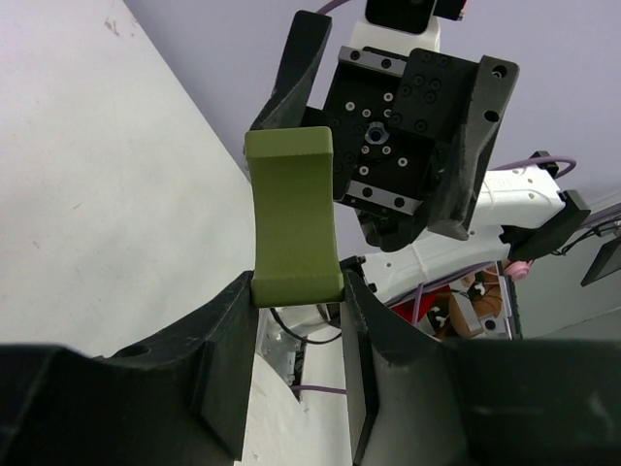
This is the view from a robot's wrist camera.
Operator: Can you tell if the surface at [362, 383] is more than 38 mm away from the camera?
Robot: Yes
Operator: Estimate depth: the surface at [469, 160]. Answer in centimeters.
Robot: 17.6 cm
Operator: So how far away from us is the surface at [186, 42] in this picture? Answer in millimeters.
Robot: 672 mm
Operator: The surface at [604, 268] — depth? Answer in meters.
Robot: 0.784 m
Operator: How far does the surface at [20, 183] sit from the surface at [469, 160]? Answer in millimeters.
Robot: 358 mm
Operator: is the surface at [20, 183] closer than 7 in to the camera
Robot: No
